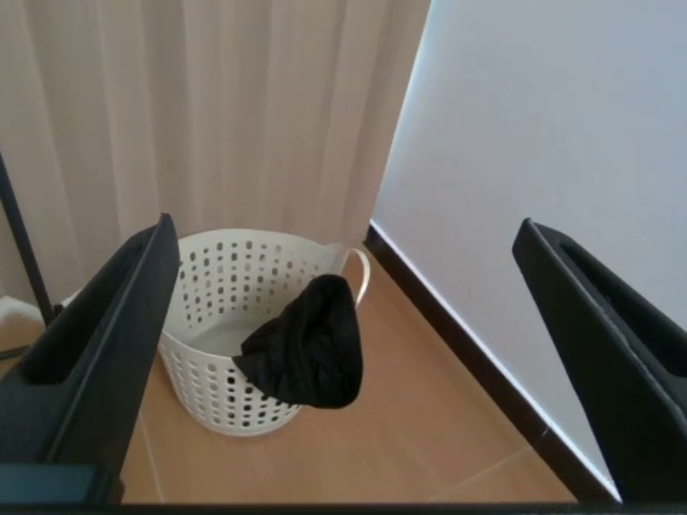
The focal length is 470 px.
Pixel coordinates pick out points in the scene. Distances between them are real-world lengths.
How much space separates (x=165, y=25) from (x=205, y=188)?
1.304 ft

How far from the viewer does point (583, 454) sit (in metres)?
1.064

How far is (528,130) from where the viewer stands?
1.008 m

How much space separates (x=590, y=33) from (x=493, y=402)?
0.881 m

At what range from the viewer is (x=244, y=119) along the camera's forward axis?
1.096 meters

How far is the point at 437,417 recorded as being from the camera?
3.850ft

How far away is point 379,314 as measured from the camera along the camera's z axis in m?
1.424

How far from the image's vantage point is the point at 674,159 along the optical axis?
2.607 ft

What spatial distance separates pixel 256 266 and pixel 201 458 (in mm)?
452

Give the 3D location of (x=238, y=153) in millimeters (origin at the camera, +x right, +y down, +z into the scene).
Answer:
(-265, -262, 1153)

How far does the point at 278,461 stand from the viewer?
1000mm

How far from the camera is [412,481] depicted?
102.9cm

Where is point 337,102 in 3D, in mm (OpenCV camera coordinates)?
(-17, -405, 1207)

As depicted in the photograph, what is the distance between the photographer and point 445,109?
3.917 feet

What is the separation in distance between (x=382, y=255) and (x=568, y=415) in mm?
724

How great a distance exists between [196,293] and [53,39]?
599 millimetres

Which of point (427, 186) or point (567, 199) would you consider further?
point (427, 186)

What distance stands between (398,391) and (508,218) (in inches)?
20.26

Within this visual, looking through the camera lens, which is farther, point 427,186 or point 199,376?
point 427,186

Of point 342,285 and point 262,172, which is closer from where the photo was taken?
point 342,285

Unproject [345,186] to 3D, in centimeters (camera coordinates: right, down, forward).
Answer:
(0.6, -21.9, 143.9)
